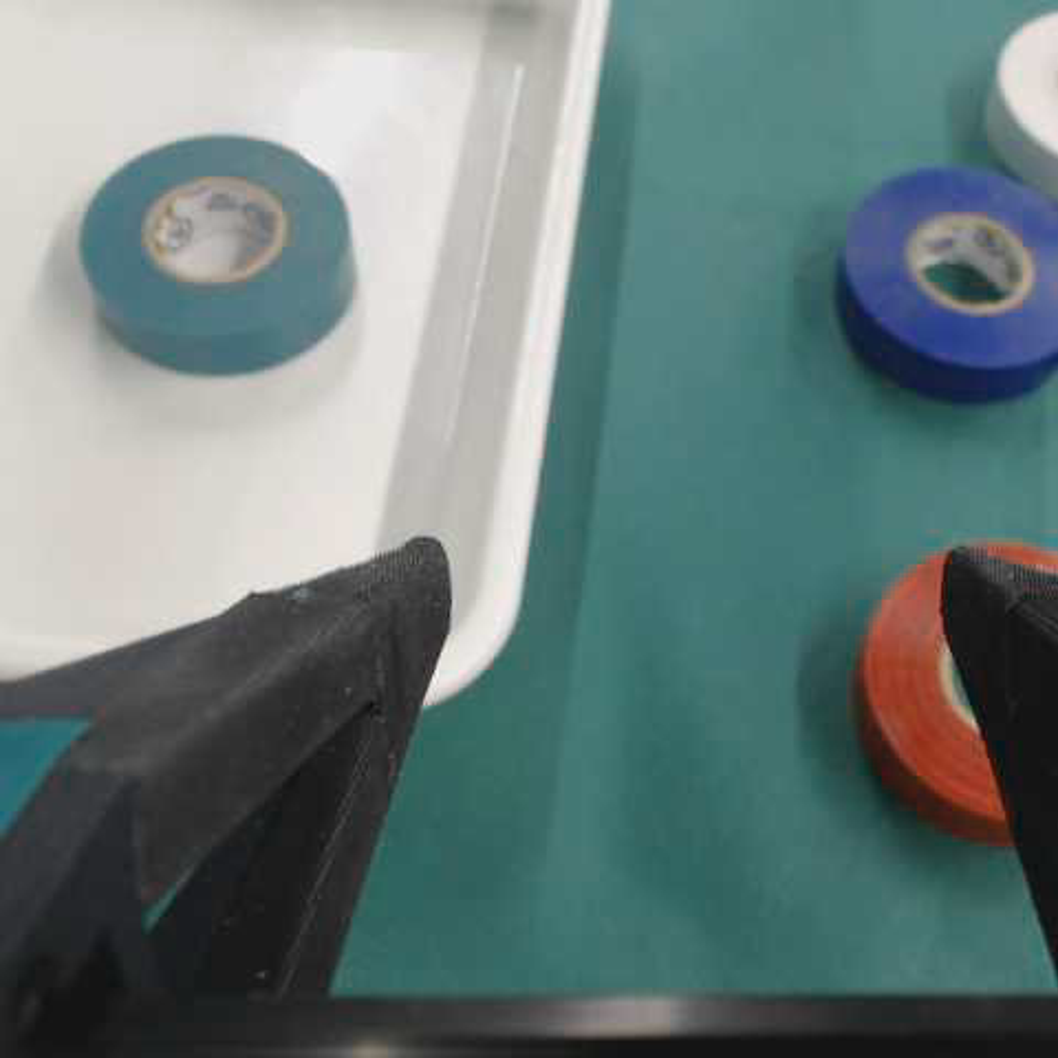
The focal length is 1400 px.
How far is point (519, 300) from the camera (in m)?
0.362
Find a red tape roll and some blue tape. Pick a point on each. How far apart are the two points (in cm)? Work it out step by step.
Red tape roll: pixel (922, 743), depth ≈ 32.8 cm
Blue tape: pixel (942, 351), depth ≈ 38.7 cm
Offset in the image plane ≈ 10.0 cm
Depth offset = 38.7 - 32.8 = 5.9 cm
Distance = sqrt(offset in the image plane^2 + depth offset^2) = sqrt(10.0^2 + 5.9^2) = 11.6 cm
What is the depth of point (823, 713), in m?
0.349
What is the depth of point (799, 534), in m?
0.374
